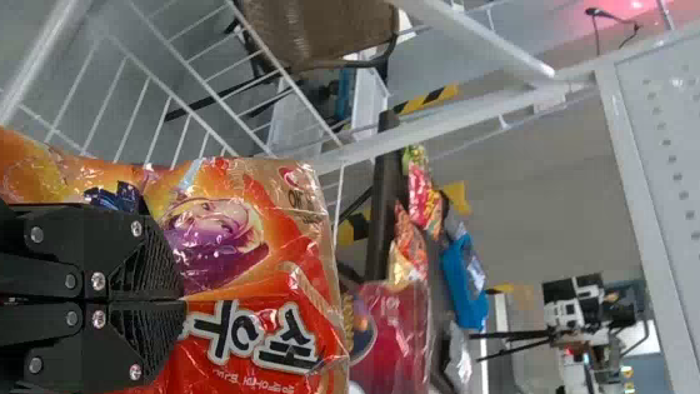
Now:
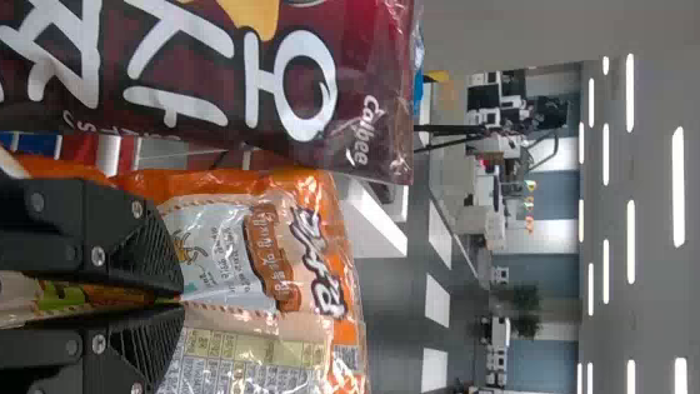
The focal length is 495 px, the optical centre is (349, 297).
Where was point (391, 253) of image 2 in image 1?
out of view
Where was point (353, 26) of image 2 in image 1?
[376, 373]
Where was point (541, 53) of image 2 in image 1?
[597, 262]
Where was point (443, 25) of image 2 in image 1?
[500, 249]
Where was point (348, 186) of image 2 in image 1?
out of view
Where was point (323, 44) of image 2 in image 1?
[356, 389]
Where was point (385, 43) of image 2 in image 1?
[400, 379]
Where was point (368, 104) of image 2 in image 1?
out of view
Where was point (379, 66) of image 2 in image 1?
out of view
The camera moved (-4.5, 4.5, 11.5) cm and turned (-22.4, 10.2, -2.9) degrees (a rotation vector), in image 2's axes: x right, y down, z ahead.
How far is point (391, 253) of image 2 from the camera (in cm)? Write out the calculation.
In image 1: out of view, so can't triangulate
Depth by eye ≈ 233.3 cm
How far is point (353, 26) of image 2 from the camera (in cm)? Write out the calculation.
In image 1: (376, 373)
Lens distortion: small
With the camera's turn undone = (376, 373) rotated by (22.4, -10.2, 2.9) degrees = (287, 175)
Parallax in y = 175 - 26 = 149 px
Pixels from centre = 175 - 297 = -122 px
Depth = (focal length × move down - pixels from centre × move ahead) / parallax = (495 × 4.5 - (-122) × 11.5) / 149 = (2227.5 - (-1403)) / 149 = 3630.5 / 149 = 24.4 cm
